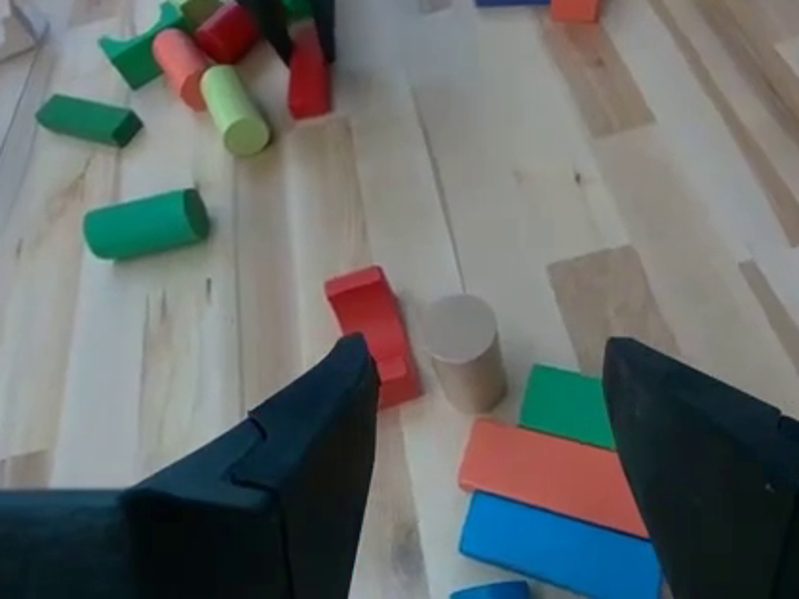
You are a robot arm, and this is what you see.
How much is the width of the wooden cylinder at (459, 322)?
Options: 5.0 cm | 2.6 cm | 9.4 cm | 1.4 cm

2.6 cm

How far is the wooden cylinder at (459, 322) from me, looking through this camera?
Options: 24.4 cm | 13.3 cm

24.4 cm

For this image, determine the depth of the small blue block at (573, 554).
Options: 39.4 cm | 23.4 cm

23.4 cm

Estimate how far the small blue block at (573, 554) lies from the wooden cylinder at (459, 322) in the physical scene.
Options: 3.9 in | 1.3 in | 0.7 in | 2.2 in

3.9 in

